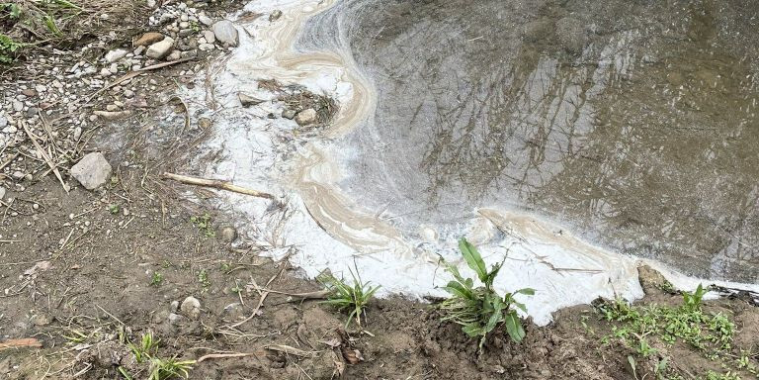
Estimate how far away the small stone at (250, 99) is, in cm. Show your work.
Endpoints: (238, 93), (263, 101)
Physical size ≈ 16.9 cm
Size in pixels = √((263 - 238)² + (101 - 93)²) = 26 px
Focal length ≈ 590 px
Distance = focal length · physical size / size in pixels = 590 · 16.9 / 26 = 383.5 cm
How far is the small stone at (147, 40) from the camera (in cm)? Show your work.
Endpoints: (133, 45), (163, 35)
Physical size ≈ 21.2 cm
Size in pixels = √((163 - 133)² + (45 - 35)²) = 32 px
Distance = focal length · physical size / size in pixels = 590 · 21.2 / 32 = 390.9 cm
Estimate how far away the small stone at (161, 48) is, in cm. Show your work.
Endpoints: (145, 55), (174, 41)
Physical size ≈ 20.6 cm
Size in pixels = √((174 - 145)² + (55 - 41)²) = 32 px
Distance = focal length · physical size / size in pixels = 590 · 20.6 / 32 = 379.8 cm
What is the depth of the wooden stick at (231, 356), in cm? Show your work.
Endpoints: (195, 360), (260, 352)
Physical size ≈ 27.8 cm
Size in pixels = √((260 - 195)² + (360 - 352)²) = 65 px
Distance = focal length · physical size / size in pixels = 590 · 27.8 / 65 = 252.3 cm
